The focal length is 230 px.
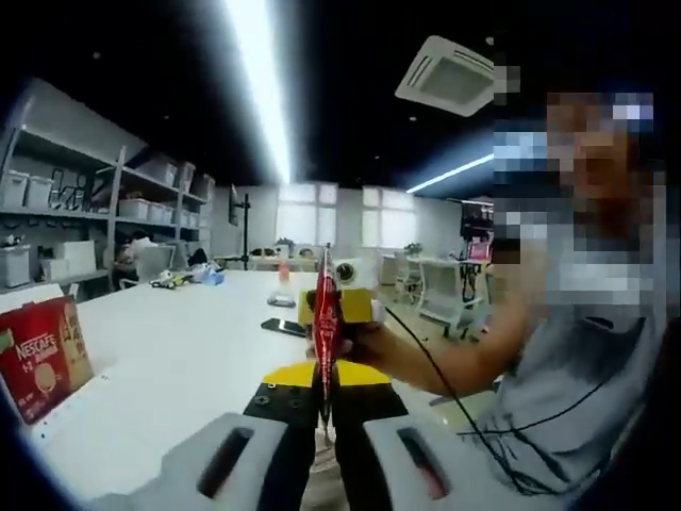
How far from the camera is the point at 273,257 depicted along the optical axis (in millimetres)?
3467

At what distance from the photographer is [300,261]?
10.771 ft

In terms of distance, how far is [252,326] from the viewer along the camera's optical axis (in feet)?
2.085

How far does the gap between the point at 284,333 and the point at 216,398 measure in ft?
1.064

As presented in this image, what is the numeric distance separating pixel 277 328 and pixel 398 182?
16.528 ft

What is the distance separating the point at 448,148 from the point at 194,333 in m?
3.866

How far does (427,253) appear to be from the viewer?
16.565 feet

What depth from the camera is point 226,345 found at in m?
0.484

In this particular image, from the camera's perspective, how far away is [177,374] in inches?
12.42

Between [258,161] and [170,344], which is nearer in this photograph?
[170,344]

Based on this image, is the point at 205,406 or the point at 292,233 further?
the point at 292,233

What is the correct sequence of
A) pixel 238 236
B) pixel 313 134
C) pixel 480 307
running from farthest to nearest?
pixel 238 236
pixel 313 134
pixel 480 307

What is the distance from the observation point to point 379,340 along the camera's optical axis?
0.895 feet

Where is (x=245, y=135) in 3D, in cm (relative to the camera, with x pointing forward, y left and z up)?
(293.4, 134.8, 188.8)

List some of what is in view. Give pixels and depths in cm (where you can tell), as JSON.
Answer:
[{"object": "dark phone", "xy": [285, 327], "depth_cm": 63.7}, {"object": "red Nescafe box", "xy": [40, 357]}, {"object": "slim red coffee pouch", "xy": [325, 314], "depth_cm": 13.0}, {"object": "white table", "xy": [181, 362], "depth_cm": 36.1}]

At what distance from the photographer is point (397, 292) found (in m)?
4.225

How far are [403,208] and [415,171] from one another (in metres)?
1.061

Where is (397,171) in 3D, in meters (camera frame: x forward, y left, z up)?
(4.336, -1.381, 1.789)
